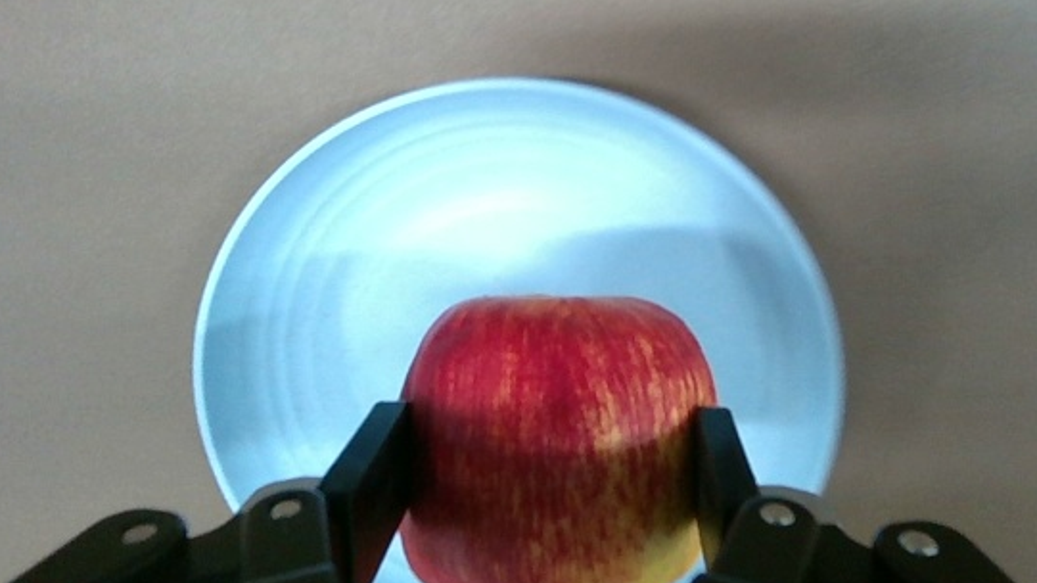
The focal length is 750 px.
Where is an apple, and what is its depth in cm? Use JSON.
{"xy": [551, 405], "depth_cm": 13.7}
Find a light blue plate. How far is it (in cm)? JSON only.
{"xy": [459, 190], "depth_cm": 23.6}
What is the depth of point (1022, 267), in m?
0.243
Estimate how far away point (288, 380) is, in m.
0.245
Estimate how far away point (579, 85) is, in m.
0.235
